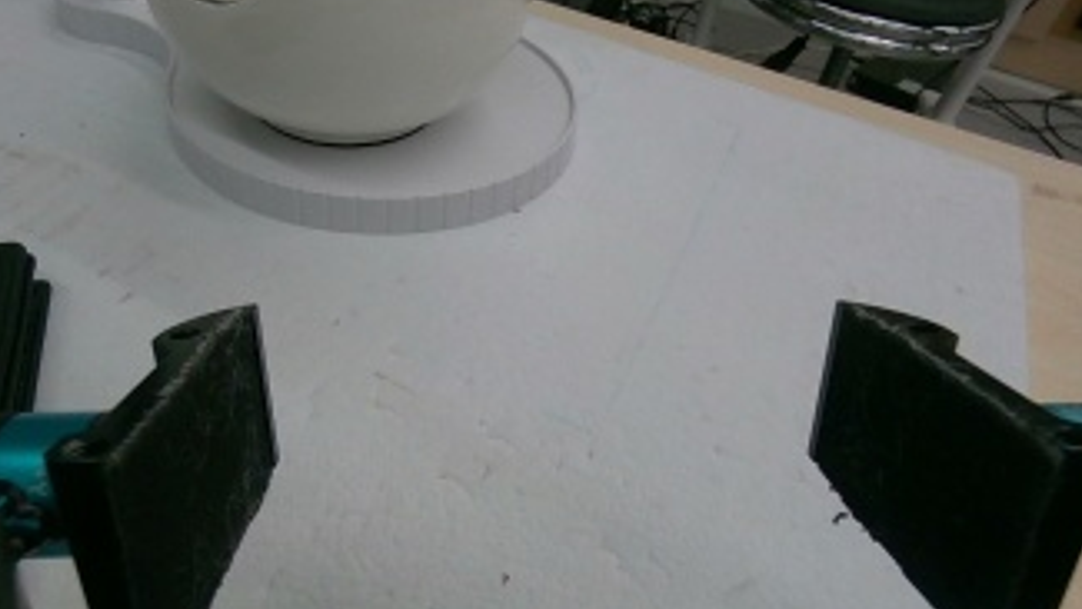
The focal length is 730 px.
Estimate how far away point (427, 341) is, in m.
0.222
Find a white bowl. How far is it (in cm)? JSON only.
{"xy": [351, 61], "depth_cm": 21.9}
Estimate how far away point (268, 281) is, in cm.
23.3
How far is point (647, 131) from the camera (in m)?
0.320
